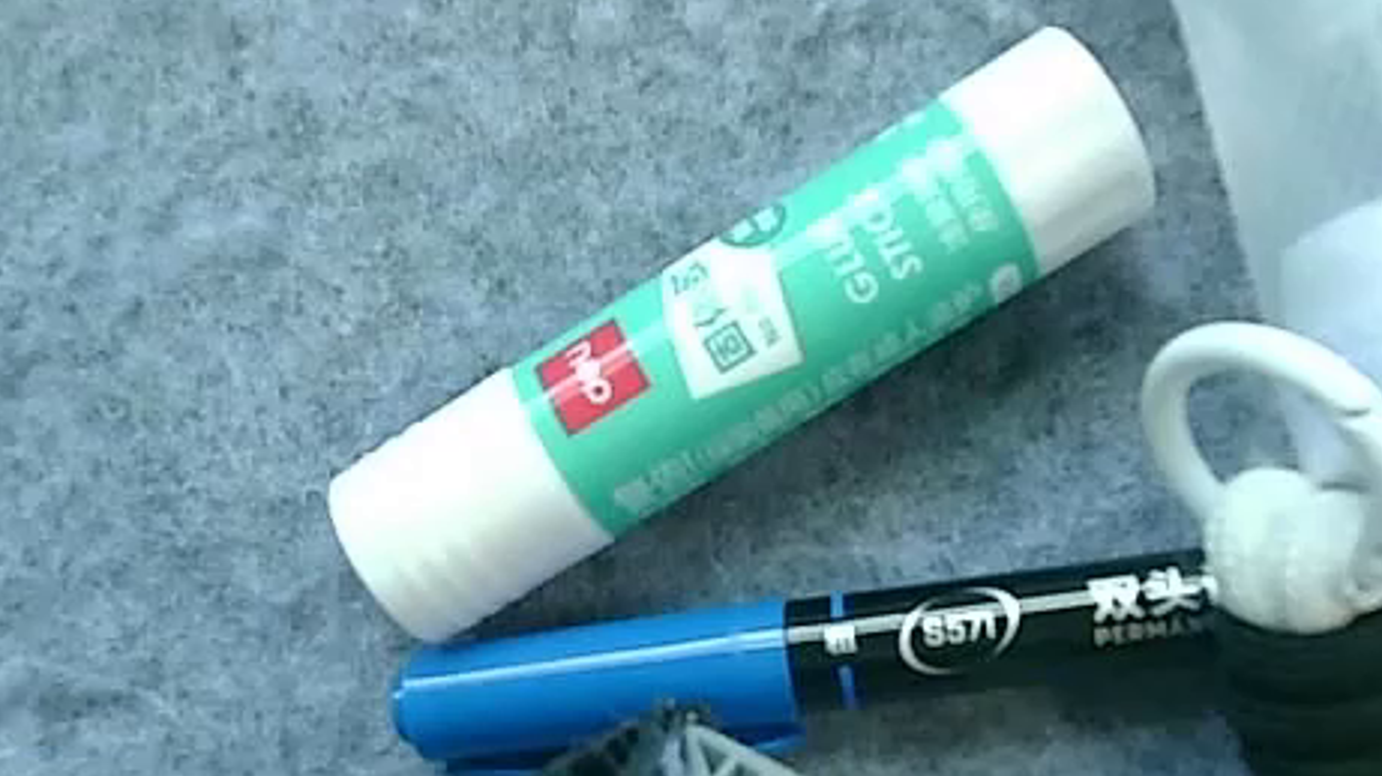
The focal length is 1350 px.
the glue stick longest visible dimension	3.2 inches
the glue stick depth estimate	4.7 inches
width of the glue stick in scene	0.7 inches
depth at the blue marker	5.2 inches
